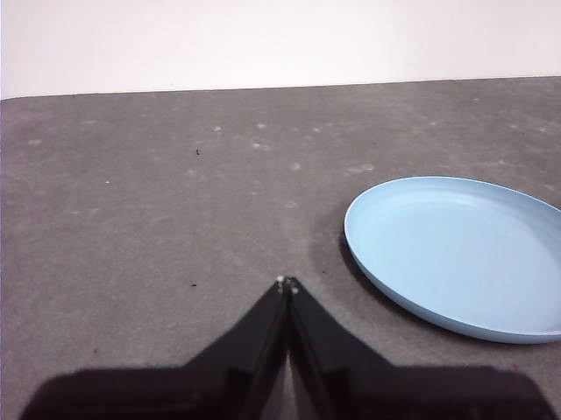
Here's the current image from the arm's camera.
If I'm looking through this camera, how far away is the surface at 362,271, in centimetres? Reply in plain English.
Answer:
The surface at 362,271 sits 31.6 cm from the camera.
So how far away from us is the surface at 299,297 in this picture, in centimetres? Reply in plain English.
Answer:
Looking through the camera, the surface at 299,297 is about 11.5 cm away.
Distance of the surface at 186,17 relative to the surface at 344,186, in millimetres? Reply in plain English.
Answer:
In the real scene, the surface at 344,186 and the surface at 186,17 are separated by 446 mm, point to point.
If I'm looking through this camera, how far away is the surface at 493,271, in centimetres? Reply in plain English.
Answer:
The estimated depth of the surface at 493,271 from the camera is 31.4 cm.
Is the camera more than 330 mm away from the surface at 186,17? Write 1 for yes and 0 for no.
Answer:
1
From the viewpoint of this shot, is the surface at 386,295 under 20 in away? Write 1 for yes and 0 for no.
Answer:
1
